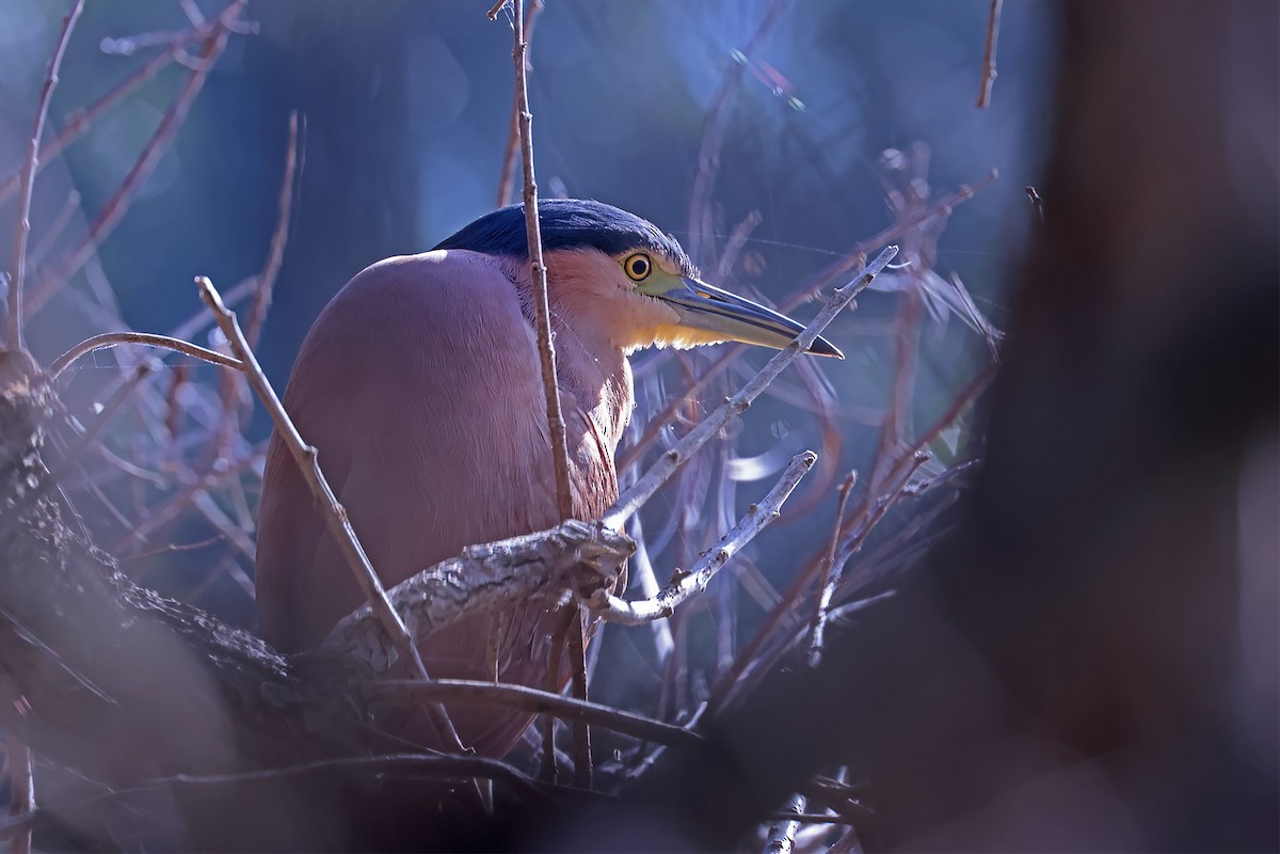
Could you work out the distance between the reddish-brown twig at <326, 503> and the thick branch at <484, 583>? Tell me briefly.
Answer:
Looks like 0.06 m.
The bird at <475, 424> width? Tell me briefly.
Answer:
About 0.14 m.
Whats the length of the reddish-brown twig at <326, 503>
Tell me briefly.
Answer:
Looks like 0.16 m.
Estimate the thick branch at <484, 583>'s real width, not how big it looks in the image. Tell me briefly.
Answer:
roughly 0.02 m
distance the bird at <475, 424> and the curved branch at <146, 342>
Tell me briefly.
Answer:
Roughly 0.16 m in a straight line.
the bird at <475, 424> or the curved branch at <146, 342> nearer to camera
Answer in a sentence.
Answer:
I'd say the curved branch.
